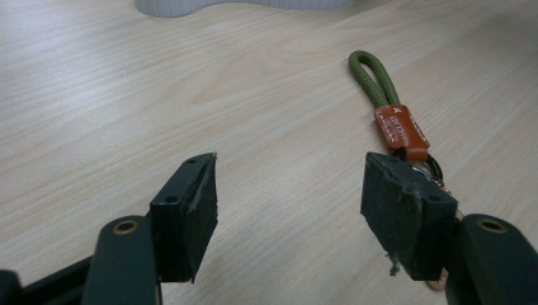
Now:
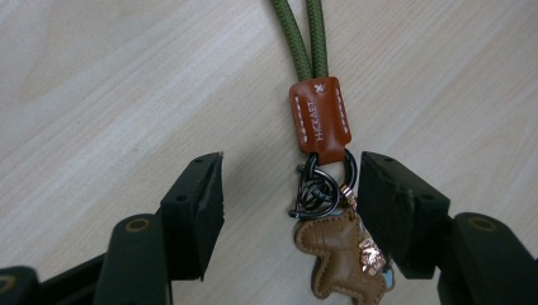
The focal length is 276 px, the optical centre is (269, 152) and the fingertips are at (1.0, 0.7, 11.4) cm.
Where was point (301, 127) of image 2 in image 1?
[387, 133]
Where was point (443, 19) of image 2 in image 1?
[478, 95]
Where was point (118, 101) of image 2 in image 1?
[252, 110]
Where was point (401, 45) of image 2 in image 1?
[451, 105]
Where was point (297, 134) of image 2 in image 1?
[384, 140]
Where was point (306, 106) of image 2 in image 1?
[389, 118]
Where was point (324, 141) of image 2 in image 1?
[408, 141]
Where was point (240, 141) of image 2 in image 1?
[338, 143]
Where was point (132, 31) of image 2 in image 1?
[267, 80]
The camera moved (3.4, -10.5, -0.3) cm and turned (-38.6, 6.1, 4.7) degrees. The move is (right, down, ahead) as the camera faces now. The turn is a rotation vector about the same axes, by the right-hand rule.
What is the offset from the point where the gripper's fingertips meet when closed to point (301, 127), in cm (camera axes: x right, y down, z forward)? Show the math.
Same point in image 1: (387, 133)
Lens distortion: small
Corrected for the turn = (387, 133) rotated by (38.6, -6.1, -4.7) degrees = (376, -108)
Parallax in y = -108 − 127 = -235 px
Pixels from centre = -108 − 152 = -260 px
Depth = (focal length × move down − pixels from centre × move ahead) ÷ parallax = (276 × (-10.5) − (-260) × (-0.3)) ÷ (-235) = (-2898 − 78) ÷ (-235) = -2976 ÷ (-235) = 12.7 cm
Right of the camera = (x − centre x) × depth ÷ focal length = (301 − 269) × 12.7 ÷ 276 = 1.5 cm
Down from the camera = (y − centre y) × depth ÷ focal length = (127 − 152) × 12.7 ÷ 276 = -1.2 cm
From the fingertips = (right, down, depth) − fingertips = (1.5, -1.2, 12.7) − (1.0, 0.7, 11.4) = (0.5, -1.9, 1.3) cm
Between the fingers? no
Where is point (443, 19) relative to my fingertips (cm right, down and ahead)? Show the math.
Same point in image 1: (478, 95)
Lens distortion: small
Corrected for the turn = (478, 95) rotated by (38.6, -6.1, -4.7) degrees = (512, -187)
Parallax in y = -187 − 19 = -206 px
Pixels from centre = -187 − 152 = -339 px
Depth = (focal length × move down − pixels from centre × move ahead) ÷ parallax = (276 × (-10.5) − (-339) × (-0.3)) ÷ (-206) = (-2898 − 101.7) ÷ (-206) = -2999.7 ÷ (-206) = 14.6 cm
Right of the camera = (x − centre x) × depth ÷ focal length = (443 − 269) × 14.6 ÷ 276 = 9.2 cm
Down from the camera = (y − centre y) × depth ÷ focal length = (19 − 152) × 14.6 ÷ 276 = -7.0 cm
From the fingertips = (right, down, depth) − fingertips = (9.2, -7.0, 14.6) − (1.0, 0.7, 11.4) = (8.2, -7.7, 3.2) cm
Between the fingers? no
